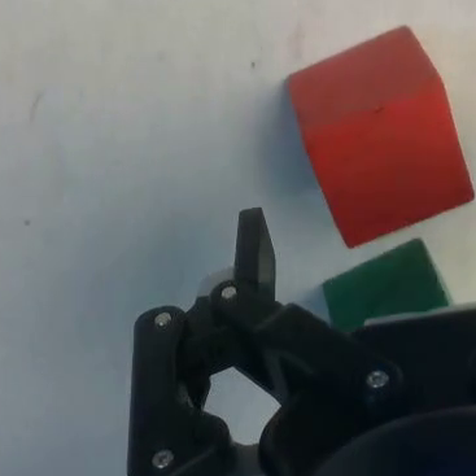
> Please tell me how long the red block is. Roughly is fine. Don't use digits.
seven centimetres
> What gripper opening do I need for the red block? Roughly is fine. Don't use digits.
five centimetres
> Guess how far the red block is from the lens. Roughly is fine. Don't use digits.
twenty-six centimetres
